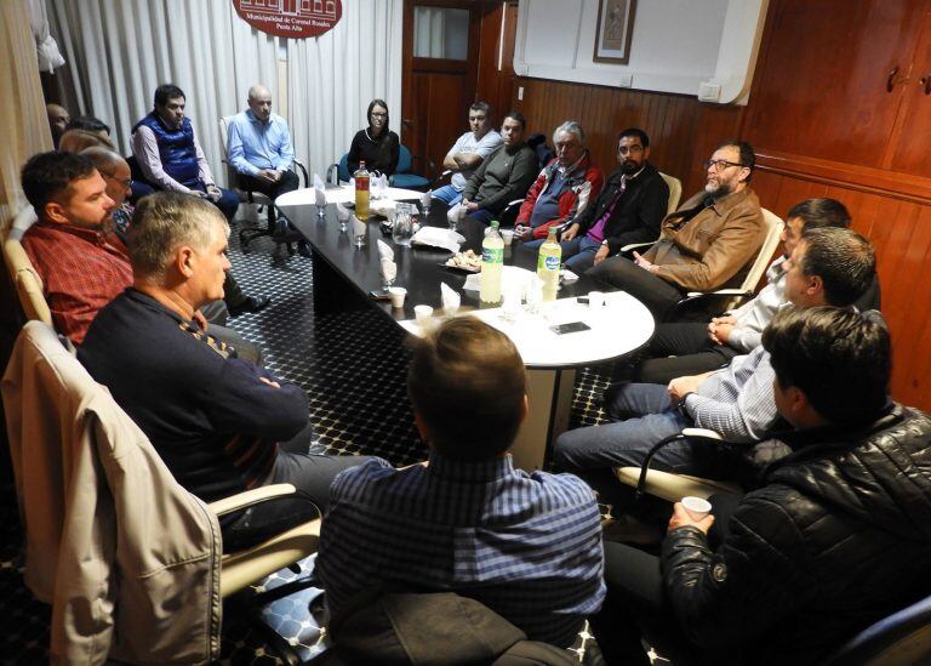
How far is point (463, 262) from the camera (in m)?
2.717
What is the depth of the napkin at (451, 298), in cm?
225.8
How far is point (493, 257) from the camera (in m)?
2.301
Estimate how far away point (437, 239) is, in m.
3.020
